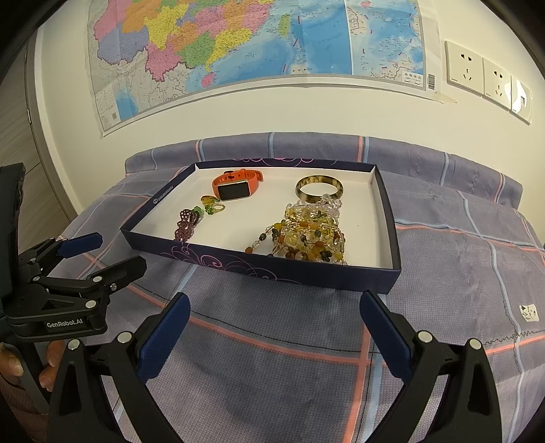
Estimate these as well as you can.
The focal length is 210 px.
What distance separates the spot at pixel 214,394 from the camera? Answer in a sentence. The spot at pixel 214,394 lies at roughly 10.6 cm from the camera.
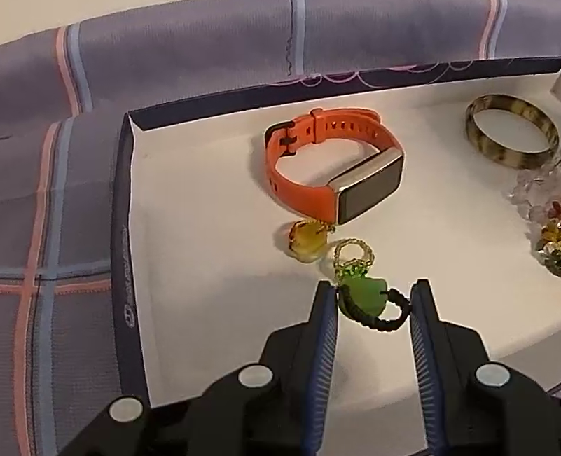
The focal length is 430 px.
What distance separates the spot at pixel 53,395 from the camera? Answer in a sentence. The spot at pixel 53,395 lies at roughly 15.0 cm from the camera.
